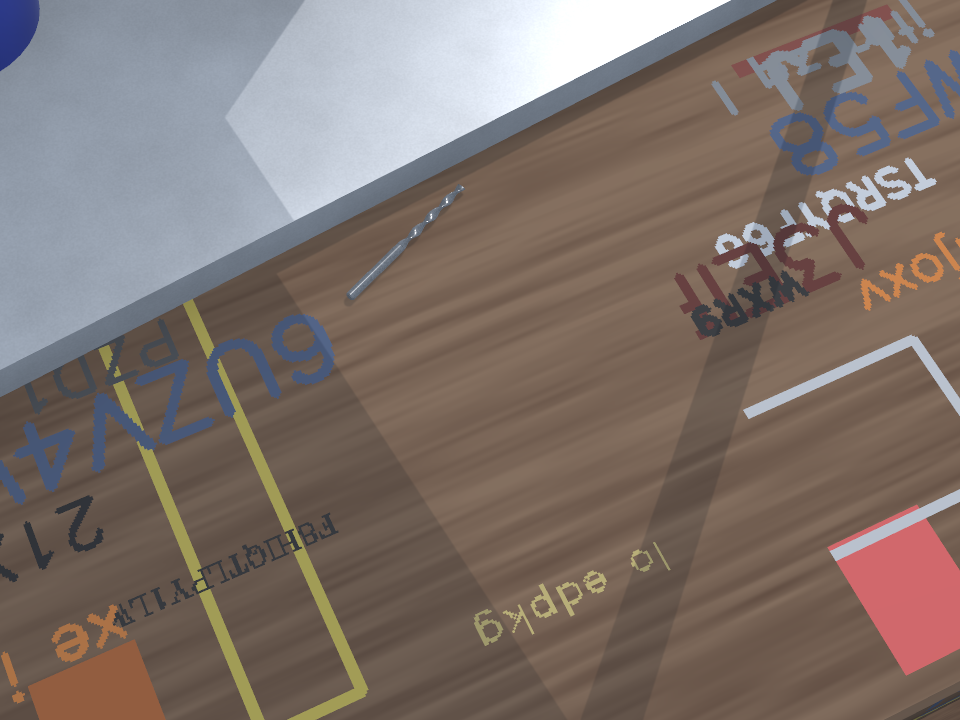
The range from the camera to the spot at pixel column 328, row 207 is 46.0 cm.
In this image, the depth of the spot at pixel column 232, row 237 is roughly 45.2 cm.
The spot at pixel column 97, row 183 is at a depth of 46.0 cm.
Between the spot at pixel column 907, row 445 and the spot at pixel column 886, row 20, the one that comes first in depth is the spot at pixel column 907, row 445.
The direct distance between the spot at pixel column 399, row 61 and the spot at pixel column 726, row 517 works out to 18.0 cm.
